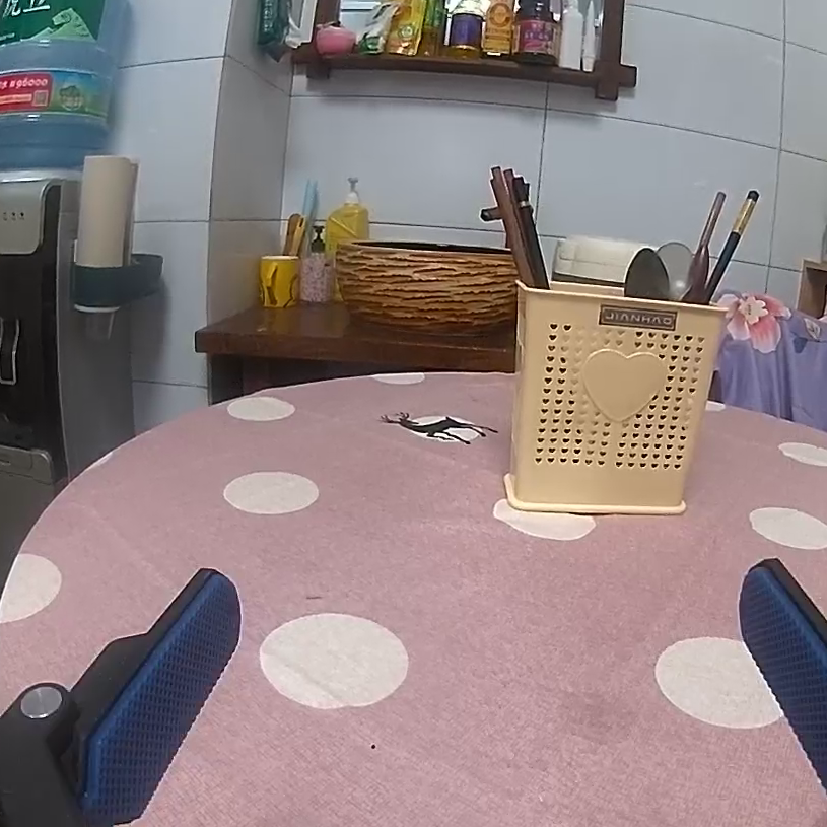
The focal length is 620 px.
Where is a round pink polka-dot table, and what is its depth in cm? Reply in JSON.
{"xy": [449, 686], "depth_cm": 25.4}
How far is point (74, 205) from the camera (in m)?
0.755
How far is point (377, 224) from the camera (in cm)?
138.5
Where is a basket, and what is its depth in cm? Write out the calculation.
Location: (428, 285)
Edge pixels: (422, 332), (426, 243)
Span in pixels = sqrt((426 - 422)**2 + (332 - 243)**2) = 89 px
True span ~ 14.8 cm
Distance from the camera = focal length * true span / span in pixels = 620 * 14.8 / 89 = 103.1 cm
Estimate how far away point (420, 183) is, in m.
1.365
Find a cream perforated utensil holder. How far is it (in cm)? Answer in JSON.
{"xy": [616, 402], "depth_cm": 41.8}
